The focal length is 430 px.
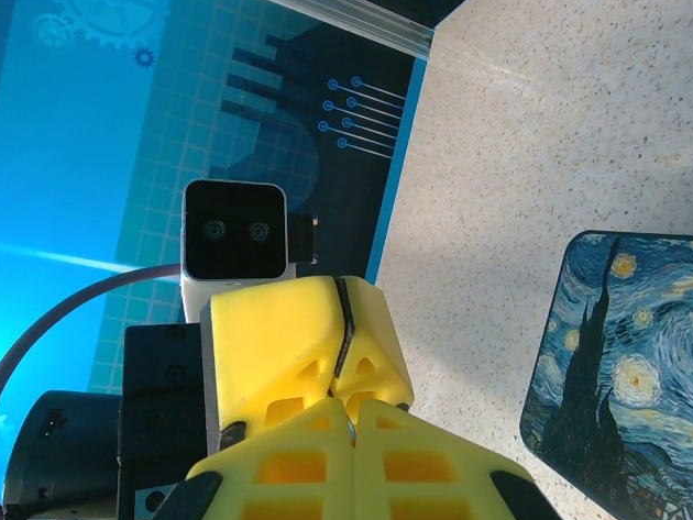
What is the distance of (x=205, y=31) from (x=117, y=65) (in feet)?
0.470

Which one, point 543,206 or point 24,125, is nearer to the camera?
point 543,206

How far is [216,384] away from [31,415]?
0.492 ft

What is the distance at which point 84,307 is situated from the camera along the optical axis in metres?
0.659

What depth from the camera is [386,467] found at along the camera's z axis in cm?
7.0

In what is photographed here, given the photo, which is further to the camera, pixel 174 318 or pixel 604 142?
pixel 174 318

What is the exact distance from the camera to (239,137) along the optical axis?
2.321ft

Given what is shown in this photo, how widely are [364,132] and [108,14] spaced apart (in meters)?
0.430

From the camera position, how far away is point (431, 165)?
60.9cm

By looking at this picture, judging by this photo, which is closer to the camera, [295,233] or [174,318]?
[295,233]

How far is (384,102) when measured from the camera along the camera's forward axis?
0.775 meters

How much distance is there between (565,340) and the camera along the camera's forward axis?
23.4 cm

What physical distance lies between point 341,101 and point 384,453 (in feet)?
2.457

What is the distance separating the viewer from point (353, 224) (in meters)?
0.779

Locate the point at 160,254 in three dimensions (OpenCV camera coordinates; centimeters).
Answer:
(-29.8, -0.9, 68.7)

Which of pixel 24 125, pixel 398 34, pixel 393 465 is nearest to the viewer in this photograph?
pixel 393 465

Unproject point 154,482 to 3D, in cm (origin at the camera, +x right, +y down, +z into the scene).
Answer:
(-6.1, 7.1, 13.6)

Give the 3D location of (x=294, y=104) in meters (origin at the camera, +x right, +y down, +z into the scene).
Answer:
(-0.088, -0.262, 0.729)

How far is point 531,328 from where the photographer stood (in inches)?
14.21

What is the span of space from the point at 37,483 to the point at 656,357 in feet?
0.879

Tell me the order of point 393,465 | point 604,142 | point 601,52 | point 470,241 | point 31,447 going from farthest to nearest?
point 470,241 > point 601,52 > point 604,142 > point 31,447 > point 393,465

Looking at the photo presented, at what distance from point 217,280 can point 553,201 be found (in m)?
0.308

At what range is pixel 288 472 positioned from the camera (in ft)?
0.240
